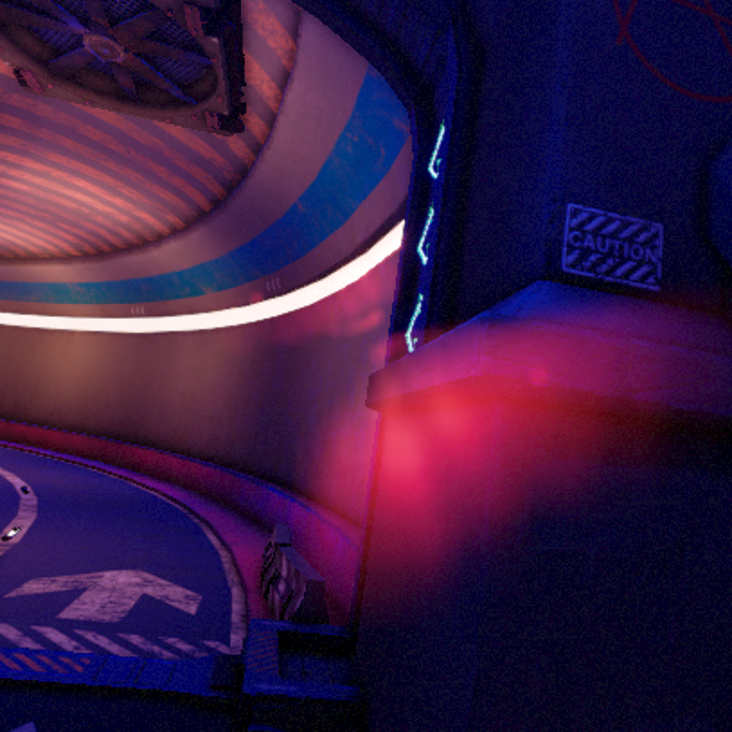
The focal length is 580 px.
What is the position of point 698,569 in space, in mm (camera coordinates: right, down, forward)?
(2336, 1412, 4080)

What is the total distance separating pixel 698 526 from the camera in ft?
13.5

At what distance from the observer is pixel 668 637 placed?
3.99 meters

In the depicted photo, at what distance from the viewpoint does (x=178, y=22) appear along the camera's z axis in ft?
37.1

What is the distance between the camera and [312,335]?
1978 centimetres

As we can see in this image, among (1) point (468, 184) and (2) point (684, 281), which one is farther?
(1) point (468, 184)

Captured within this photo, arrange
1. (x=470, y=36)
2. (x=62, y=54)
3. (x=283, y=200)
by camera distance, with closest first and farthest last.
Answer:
(x=470, y=36) → (x=62, y=54) → (x=283, y=200)

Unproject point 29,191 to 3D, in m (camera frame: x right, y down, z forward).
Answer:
(-14.98, -7.85, 25.56)

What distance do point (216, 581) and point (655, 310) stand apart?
10.5m

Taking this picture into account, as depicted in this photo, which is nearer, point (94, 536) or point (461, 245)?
point (461, 245)

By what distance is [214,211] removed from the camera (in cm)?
2266

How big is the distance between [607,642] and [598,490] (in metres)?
0.99

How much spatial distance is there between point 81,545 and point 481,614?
12.4 m

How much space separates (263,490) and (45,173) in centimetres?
1573

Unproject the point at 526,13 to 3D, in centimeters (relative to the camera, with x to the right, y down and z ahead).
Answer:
(174, -384, 599)

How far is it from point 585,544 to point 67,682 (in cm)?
611

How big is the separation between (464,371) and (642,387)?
3.93 feet

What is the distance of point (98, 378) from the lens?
1403 inches

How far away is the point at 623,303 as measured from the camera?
457 cm

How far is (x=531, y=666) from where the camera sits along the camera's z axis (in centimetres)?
382

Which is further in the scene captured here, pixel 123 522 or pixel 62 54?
pixel 123 522

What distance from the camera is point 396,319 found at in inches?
363

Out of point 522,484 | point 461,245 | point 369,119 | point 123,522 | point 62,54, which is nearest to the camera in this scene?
point 522,484
